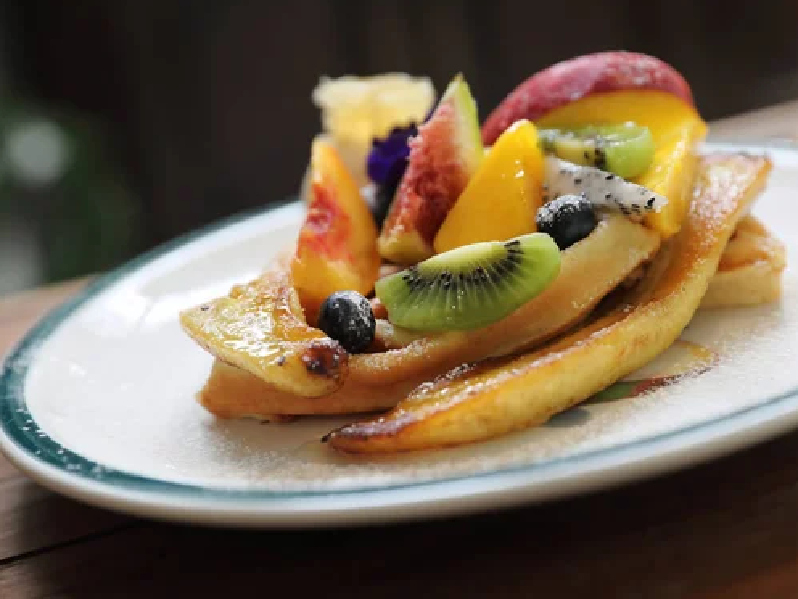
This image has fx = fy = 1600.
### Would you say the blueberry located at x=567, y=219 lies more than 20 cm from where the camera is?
yes

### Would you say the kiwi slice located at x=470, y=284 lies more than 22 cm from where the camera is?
yes

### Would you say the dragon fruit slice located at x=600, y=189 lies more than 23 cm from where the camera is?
yes

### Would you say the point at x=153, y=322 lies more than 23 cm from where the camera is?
yes

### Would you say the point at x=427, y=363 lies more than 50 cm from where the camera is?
no

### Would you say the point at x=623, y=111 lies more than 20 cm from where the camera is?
yes

